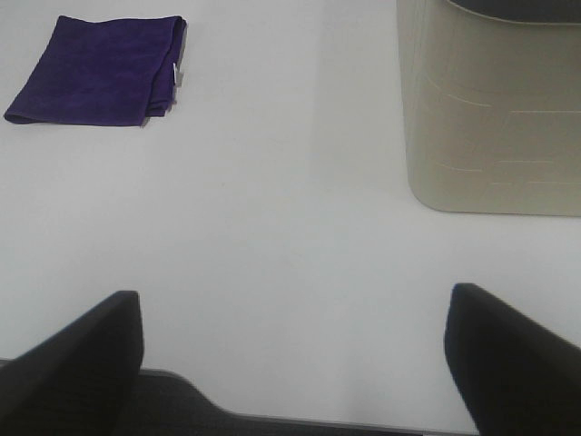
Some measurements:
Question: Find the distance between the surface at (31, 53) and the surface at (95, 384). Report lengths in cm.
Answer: 55.2

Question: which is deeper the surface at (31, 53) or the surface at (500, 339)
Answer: surface at (31, 53)

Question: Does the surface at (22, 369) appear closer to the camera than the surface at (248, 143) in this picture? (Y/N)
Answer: Y

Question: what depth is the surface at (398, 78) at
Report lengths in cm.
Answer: 48.2

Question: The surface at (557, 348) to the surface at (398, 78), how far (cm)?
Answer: 43.1

